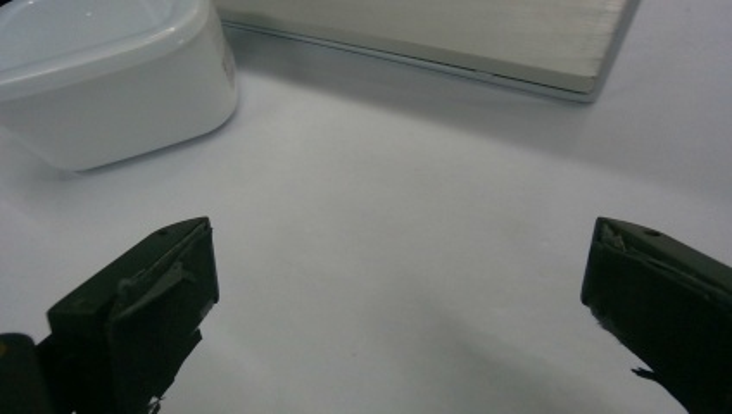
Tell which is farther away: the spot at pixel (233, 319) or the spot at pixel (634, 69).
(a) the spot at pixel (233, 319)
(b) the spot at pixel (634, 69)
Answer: (b) the spot at pixel (634, 69)
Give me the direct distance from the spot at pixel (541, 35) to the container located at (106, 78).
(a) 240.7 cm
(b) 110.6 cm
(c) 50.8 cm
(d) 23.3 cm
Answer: (d) 23.3 cm
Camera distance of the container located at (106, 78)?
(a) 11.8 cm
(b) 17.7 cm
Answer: (b) 17.7 cm
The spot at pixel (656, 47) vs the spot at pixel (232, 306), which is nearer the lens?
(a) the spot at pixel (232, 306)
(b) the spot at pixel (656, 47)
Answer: (a) the spot at pixel (232, 306)
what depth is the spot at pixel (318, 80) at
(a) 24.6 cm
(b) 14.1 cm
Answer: (a) 24.6 cm
